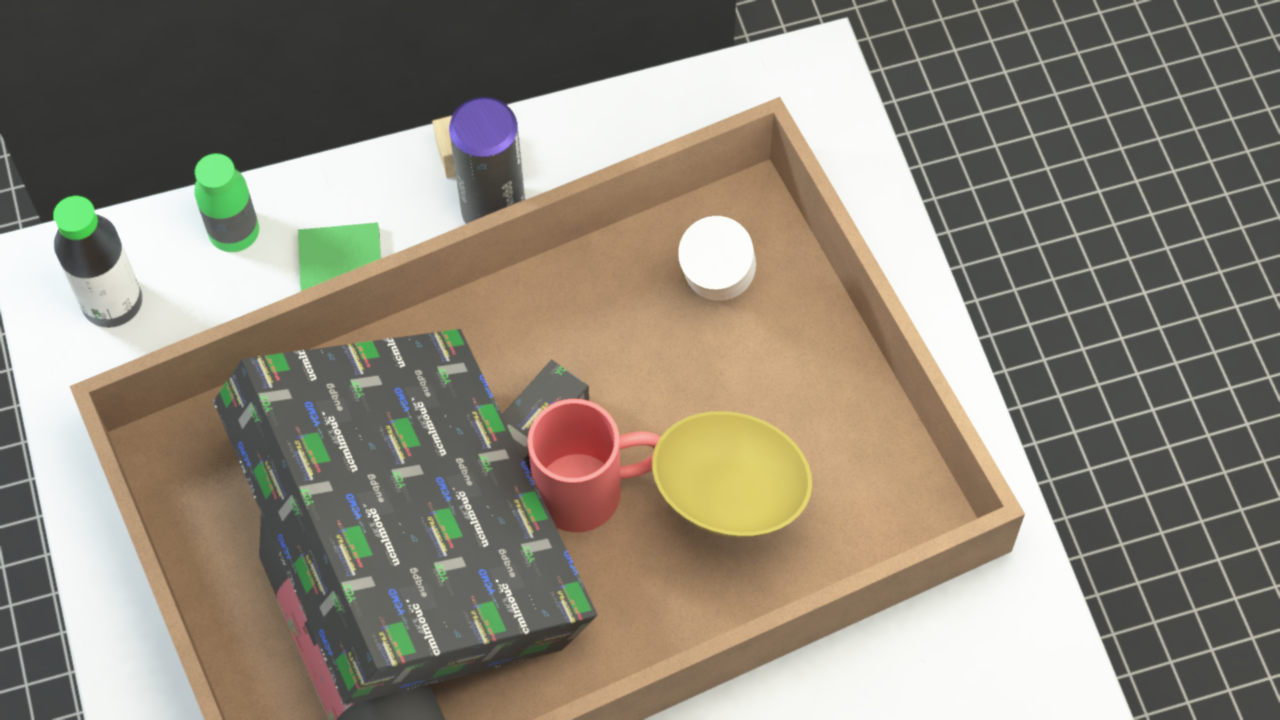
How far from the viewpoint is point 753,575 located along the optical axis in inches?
71.39

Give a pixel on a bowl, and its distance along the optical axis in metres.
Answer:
[731, 474], 1.799 metres

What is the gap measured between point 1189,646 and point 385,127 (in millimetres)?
995

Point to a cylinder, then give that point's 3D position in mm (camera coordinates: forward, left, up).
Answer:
(717, 258), at (1841, -60, 78)

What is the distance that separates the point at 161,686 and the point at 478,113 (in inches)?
19.45

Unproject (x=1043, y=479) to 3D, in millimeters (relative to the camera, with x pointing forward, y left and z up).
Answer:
(2528, -425, -126)

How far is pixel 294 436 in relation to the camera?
5.581 ft

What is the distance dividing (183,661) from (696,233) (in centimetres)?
50.2

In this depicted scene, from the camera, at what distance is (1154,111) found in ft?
8.96

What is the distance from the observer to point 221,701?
1.77 metres

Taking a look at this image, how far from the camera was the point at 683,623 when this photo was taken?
1.80 metres

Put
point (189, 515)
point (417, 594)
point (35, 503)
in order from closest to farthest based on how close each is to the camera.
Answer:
point (417, 594)
point (189, 515)
point (35, 503)

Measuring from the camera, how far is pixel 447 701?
177.1 centimetres

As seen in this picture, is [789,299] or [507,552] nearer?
[507,552]

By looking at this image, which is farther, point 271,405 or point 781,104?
point 781,104

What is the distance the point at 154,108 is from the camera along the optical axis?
2390 mm

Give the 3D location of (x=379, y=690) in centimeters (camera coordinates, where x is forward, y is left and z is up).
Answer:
(167.1, 18.2, -23.0)

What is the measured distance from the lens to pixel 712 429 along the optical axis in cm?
181.0

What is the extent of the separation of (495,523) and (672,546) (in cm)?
15.2
